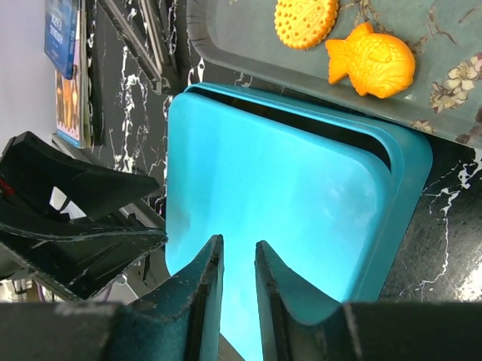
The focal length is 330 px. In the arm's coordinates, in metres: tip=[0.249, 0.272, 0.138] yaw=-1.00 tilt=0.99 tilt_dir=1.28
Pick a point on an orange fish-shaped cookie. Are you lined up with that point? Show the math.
Orange fish-shaped cookie: at (377, 61)
Where the gripper would land if lowered straight down: (305, 224)
Offset right in the image ≈ 0.018 m
Offset up in the image ≈ 0.092 m
Image right, in the arm's axes = (cos(yaw), sin(yaw)) = (cos(-1.00), sin(-1.00)) = (0.540, -0.841)
Image up, in the arm's axes = (-sin(yaw), cos(yaw)) = (0.841, 0.540)
Move = offset right × image right + offset up × image up = 0.018 × (0.540, -0.841) + 0.092 × (0.841, 0.540) = (0.087, 0.035) m
New position = tip + move = (0.249, 0.272) + (0.087, 0.035) = (0.336, 0.307) m
Length of the move = √(0.087² + 0.035²) = 0.094 m
Lined up (within 0.02 m)? 0.094 ≥ 0.02, so no
